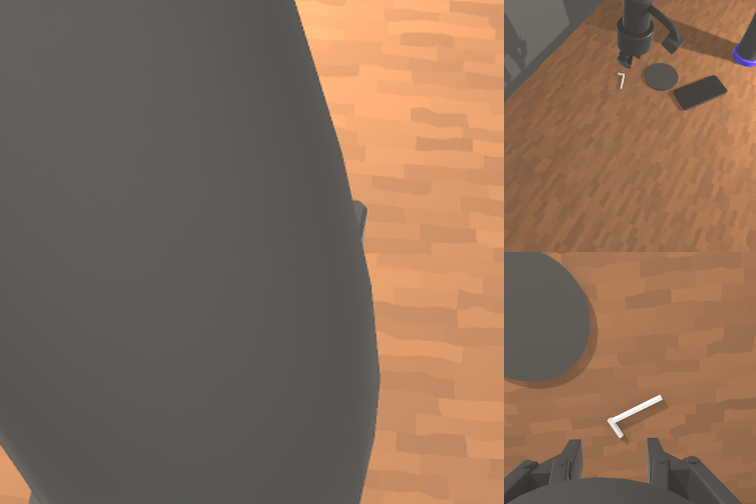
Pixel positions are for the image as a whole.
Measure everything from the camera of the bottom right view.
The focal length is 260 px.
In the actual world, the coaster at pixel <528, 315> is how far from the hex key at pixel <630, 412>?
(1) 62 mm (2) 115 mm
2
The coaster at pixel <528, 315> — depth?
(1) 200 mm (2) 280 mm
1
depth of the hex key at pixel <630, 412>
(1) 233 mm (2) 337 mm
1
From point <608, 488>, how far is point <534, 392>?
(1) 111 mm (2) 294 mm (3) 181 mm
3
Of the two, point <713, 455> and point <679, 318>, which is closest to the camera?
(1) point <679, 318> (2) point <713, 455>
1
Of the two, point <701, 268> and point <534, 392>, which one is farther back?
(1) point <534, 392> (2) point <701, 268>
1
How much deeper does point <595, 267> sit in the image than point <608, 488>?
(1) 123 mm (2) 58 mm (3) 565 mm (4) 264 mm
1
